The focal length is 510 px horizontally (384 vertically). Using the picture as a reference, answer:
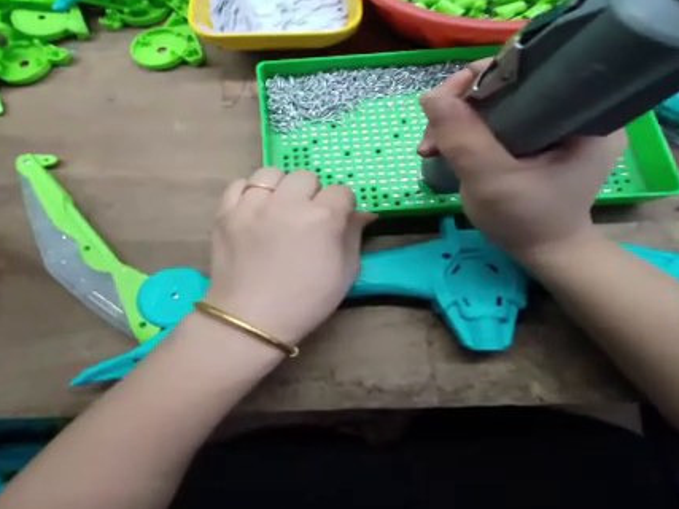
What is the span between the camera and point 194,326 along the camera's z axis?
24.7 cm

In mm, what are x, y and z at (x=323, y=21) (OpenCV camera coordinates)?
(-12, -220, 338)

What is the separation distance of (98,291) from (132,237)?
0.193 feet

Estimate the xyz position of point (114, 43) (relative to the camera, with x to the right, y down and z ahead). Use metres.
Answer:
(-0.177, -0.216, 0.358)

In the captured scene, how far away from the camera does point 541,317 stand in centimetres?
33.7

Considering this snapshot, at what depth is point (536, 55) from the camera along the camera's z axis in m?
0.15

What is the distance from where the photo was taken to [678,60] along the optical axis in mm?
131

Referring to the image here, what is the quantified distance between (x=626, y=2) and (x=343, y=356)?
27.1 cm

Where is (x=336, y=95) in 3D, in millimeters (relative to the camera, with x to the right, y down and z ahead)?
(-3, -144, 336)

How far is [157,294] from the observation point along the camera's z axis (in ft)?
0.98

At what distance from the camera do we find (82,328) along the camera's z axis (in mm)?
327

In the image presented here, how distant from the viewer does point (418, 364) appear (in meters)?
0.33

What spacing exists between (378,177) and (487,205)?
131 millimetres

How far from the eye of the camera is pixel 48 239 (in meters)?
0.31

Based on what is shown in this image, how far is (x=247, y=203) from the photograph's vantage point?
254 millimetres
